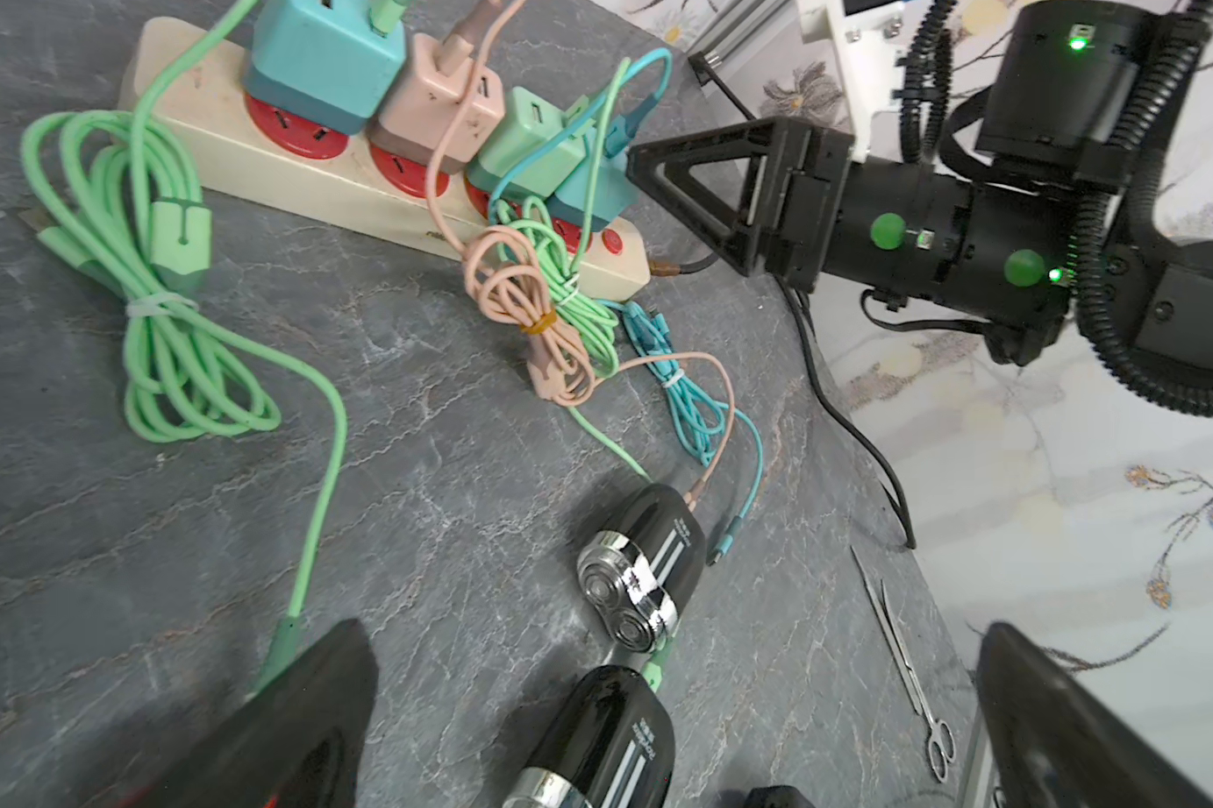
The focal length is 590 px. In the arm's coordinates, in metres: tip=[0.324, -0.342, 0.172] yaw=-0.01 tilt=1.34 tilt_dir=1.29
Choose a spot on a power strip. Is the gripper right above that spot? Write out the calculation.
Power strip: at (236, 156)
Going straight down, the gripper lands at: (287, 772)
Error right in the image ≈ -0.100 m
Error up in the image ≈ 0.161 m
Image right, in the arm's axes = (cos(yaw), sin(yaw)) = (cos(-0.01), sin(-0.01)) = (1.000, -0.010)
Image up, in the arm's axes = (-sin(yaw), cos(yaw)) = (0.010, 1.000)
Move = error right · image right + error up · image up = -0.100 · (1.000, -0.010) + 0.161 · (0.010, 1.000) = (-0.098, 0.162) m
Target = tip + move = (0.324, -0.342) + (-0.098, 0.162) = (0.226, -0.180) m
Distance to move = √((-0.098)² + 0.162²) = 0.189 m
Lined up (within 0.02 m)? 0.189 ≥ 0.02, so no
